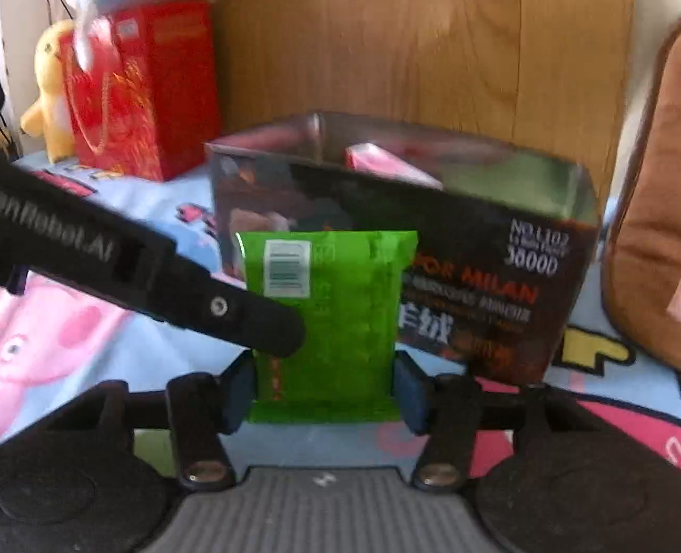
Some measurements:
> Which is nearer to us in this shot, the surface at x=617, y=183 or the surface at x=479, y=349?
surface at x=479, y=349
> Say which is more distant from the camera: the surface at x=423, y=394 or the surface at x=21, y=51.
surface at x=21, y=51
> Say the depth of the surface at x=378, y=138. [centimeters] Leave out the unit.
26.5
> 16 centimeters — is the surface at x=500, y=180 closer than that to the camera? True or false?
false
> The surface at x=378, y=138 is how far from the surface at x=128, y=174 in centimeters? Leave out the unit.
29.5
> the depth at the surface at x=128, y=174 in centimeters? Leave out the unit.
38.9
